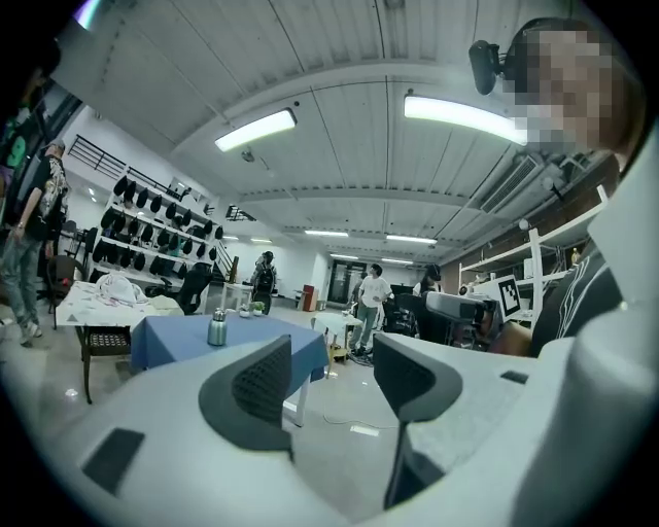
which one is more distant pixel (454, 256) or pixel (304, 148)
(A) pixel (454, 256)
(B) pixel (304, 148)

A

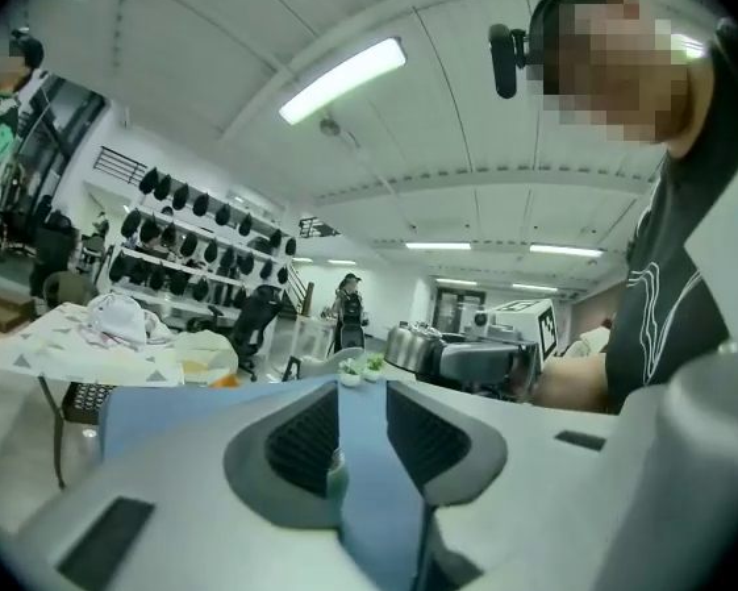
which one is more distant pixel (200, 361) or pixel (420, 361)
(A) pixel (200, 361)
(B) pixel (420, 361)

A

